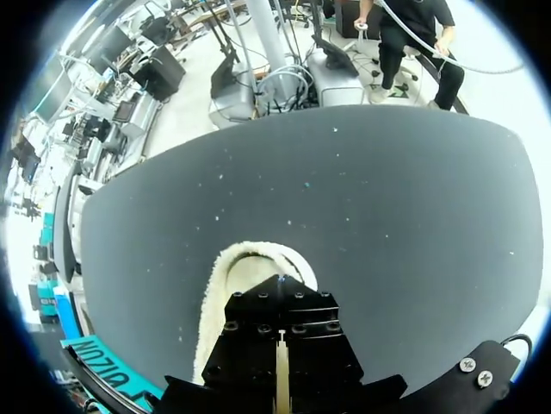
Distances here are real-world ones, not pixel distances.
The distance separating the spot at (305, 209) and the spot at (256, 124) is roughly 10.8 cm.
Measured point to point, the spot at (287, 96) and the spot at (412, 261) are 100.1 cm apart.
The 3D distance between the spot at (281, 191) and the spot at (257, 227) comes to 3.7 cm.
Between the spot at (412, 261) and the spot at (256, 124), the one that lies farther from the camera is the spot at (256, 124).
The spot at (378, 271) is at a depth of 13.1 cm.
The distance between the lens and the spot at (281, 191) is 16.2 cm.
